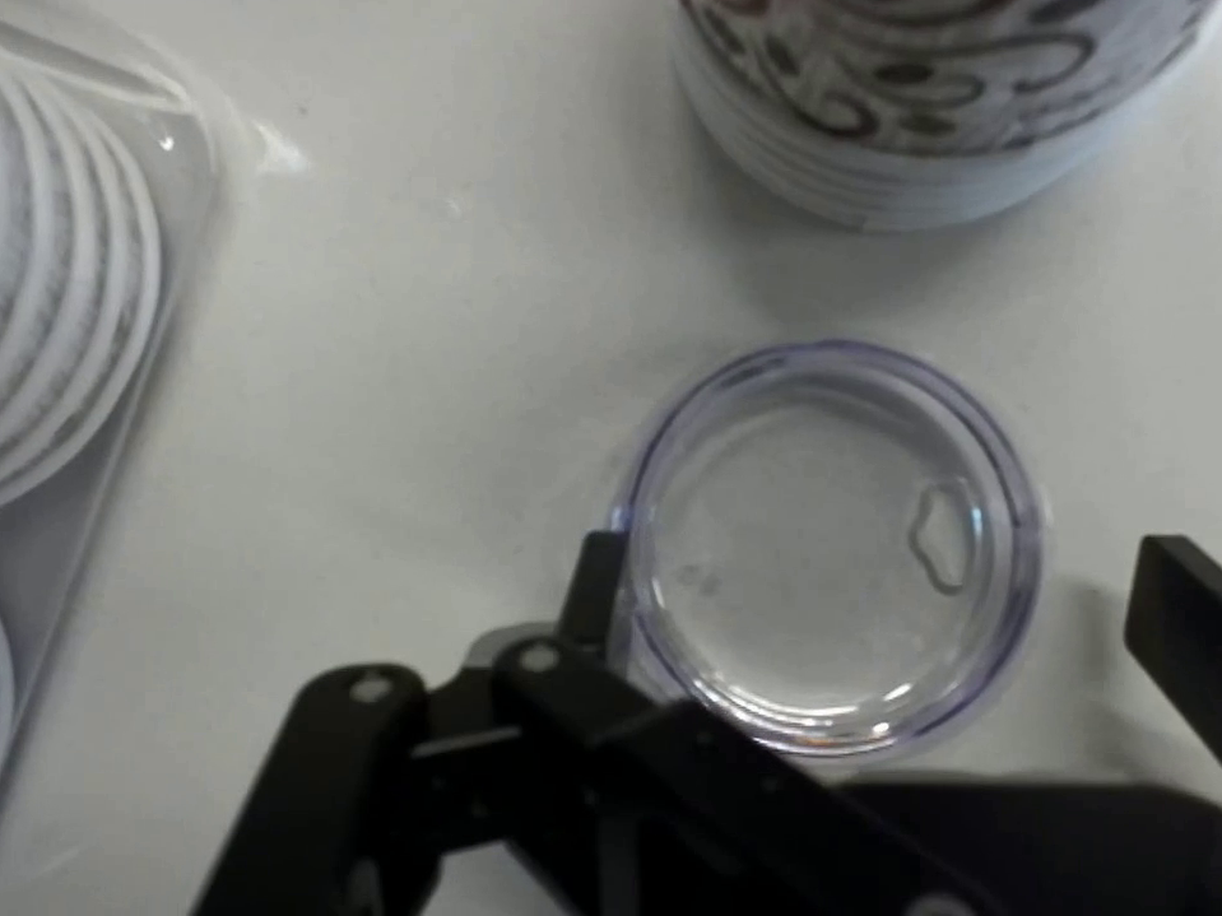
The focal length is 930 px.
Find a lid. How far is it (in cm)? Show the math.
Pixel: (828, 512)
Edges: (640, 454), (1021, 639)
Apparent size = √((1021 - 640)² + (639 - 454)²) = 424 px
Physical size ≈ 7.9 cm
Depth = focal length × physical size / apparent size = 930 × 7.9 / 424 = 17.3 cm
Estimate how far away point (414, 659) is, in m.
0.182
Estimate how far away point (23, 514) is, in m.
0.183
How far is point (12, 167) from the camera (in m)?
0.139
